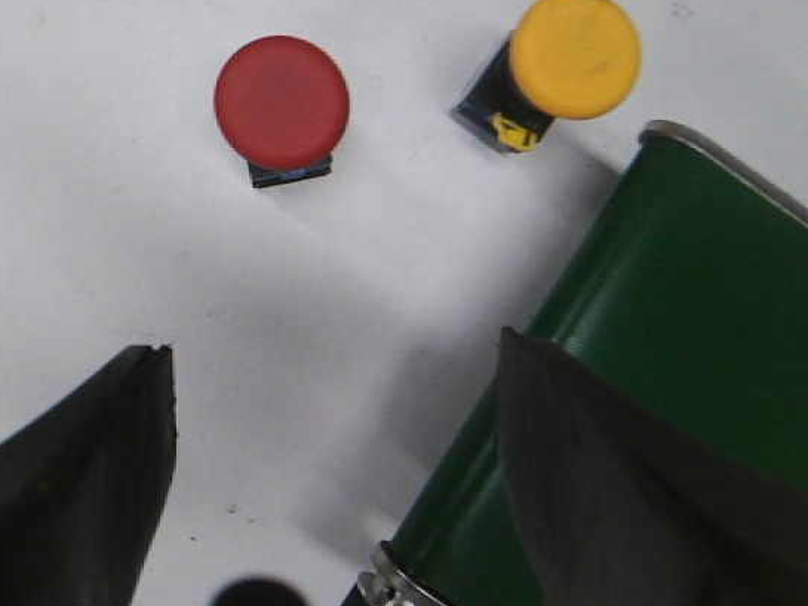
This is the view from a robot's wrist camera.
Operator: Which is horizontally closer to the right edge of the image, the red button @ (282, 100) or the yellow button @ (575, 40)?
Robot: the yellow button
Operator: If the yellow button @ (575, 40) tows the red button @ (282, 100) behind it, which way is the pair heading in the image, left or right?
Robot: right
